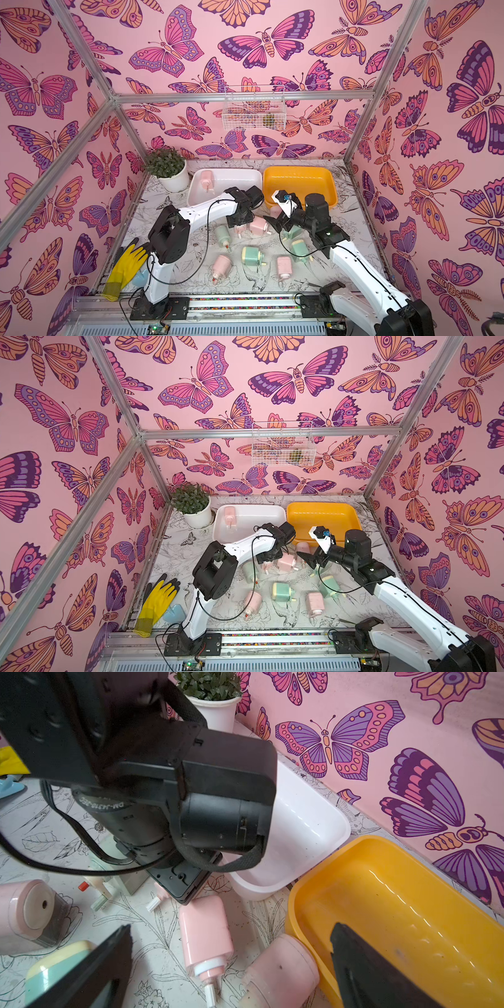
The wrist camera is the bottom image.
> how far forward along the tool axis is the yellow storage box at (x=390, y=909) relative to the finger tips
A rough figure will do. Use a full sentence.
Along the tool axis, the yellow storage box at (x=390, y=909) sits beyond the tool tip by 187 mm.
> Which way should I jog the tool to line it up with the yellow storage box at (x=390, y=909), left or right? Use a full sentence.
Measured against the claw, the yellow storage box at (x=390, y=909) lies right.
